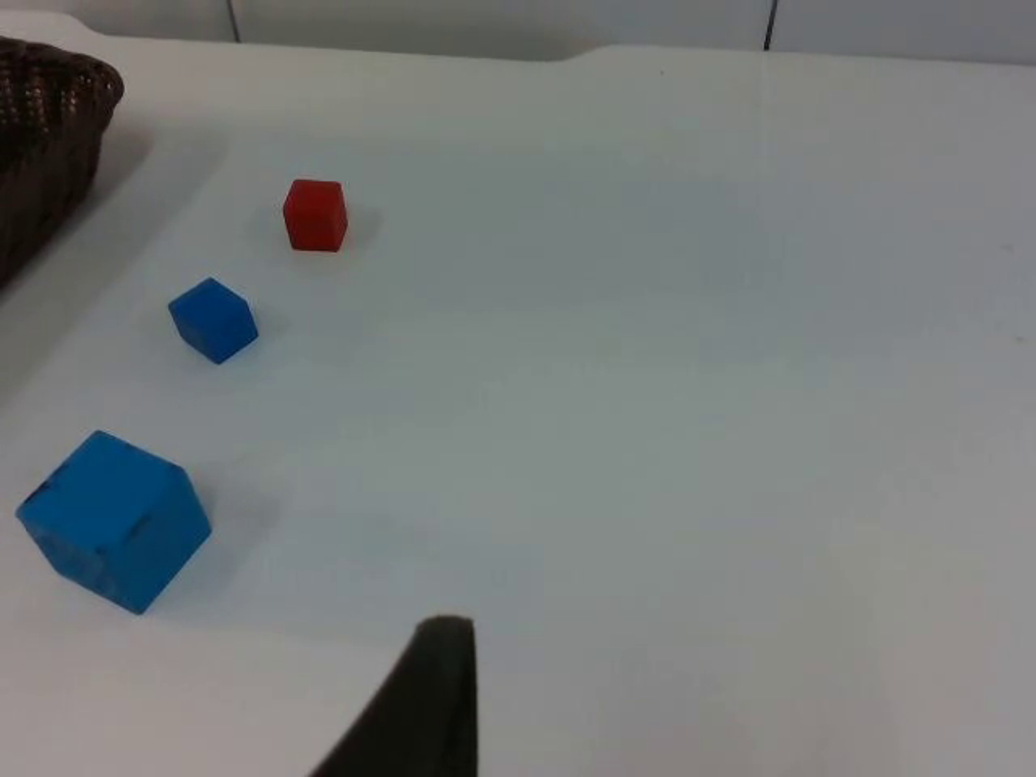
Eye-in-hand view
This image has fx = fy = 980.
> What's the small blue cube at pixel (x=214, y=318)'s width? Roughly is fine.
40 mm
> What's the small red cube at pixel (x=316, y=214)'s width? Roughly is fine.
37 mm
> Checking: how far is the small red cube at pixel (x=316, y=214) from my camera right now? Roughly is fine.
570 mm
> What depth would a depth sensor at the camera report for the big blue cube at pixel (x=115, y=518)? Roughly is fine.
408 mm
